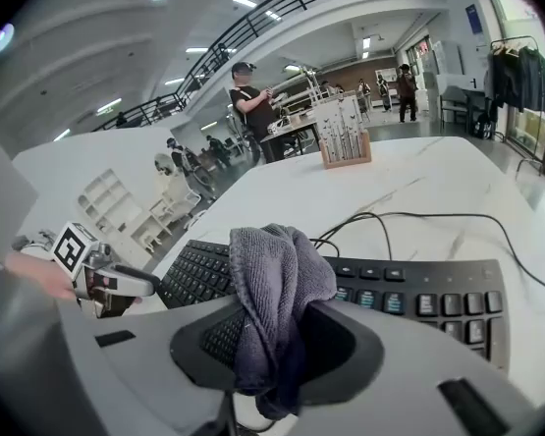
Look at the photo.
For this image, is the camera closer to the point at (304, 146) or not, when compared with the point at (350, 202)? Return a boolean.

false

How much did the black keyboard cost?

Can't tell from the photo

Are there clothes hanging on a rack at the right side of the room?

Yes, there are

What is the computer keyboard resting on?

A white table

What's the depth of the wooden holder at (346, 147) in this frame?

26.8 centimetres

